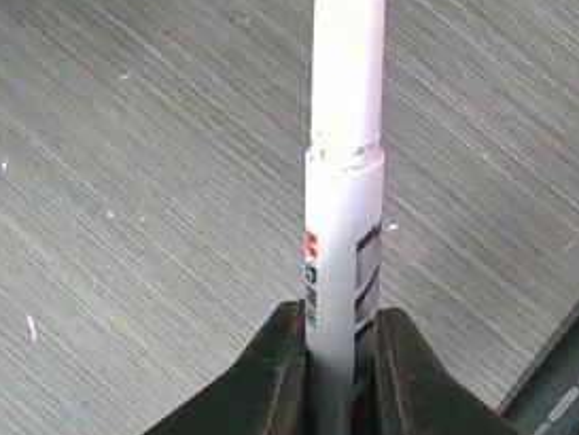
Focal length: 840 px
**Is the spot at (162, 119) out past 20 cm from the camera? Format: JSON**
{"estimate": true}

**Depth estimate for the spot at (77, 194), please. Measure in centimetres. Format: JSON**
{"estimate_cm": 31}

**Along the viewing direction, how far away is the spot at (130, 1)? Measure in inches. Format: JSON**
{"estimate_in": 12}

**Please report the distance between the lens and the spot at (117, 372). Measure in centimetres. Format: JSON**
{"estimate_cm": 31}

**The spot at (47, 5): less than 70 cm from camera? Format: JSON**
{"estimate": true}

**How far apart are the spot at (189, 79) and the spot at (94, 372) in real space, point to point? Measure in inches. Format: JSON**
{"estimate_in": 4}

